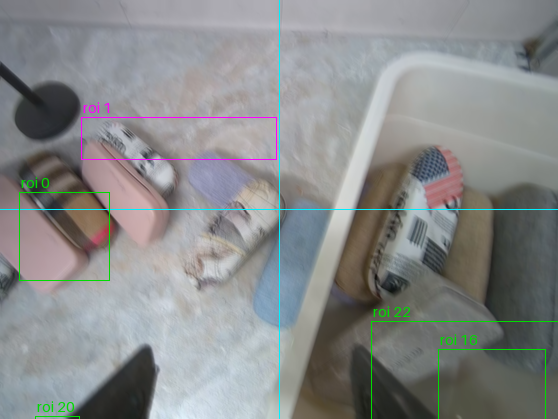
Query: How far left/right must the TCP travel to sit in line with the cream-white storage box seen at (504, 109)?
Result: 21.8 centimetres to the right
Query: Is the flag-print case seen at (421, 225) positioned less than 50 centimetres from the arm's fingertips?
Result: yep
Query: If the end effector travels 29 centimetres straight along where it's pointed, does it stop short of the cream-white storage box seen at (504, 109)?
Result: nope
